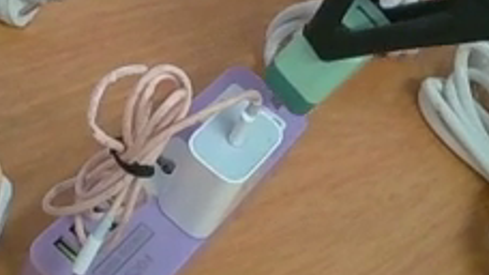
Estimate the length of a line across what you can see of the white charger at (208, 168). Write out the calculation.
Physical span ≈ 5.9 cm
Edge pixels: (170, 217), (258, 106)
Span in the image = √((258 - 170)² + (217 - 106)²) = 142 px
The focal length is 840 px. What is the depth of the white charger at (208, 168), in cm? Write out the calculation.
Distance = focal length · physical span / span in the image = 840 · 5.9 / 142 = 34.9 cm
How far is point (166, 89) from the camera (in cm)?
45.3
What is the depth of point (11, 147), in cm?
38.7
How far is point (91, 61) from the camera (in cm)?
43.8
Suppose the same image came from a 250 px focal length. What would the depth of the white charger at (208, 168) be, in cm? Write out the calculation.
Distance = focal length · physical span / span in the image = 250 · 5.9 / 142 = 10.4 cm
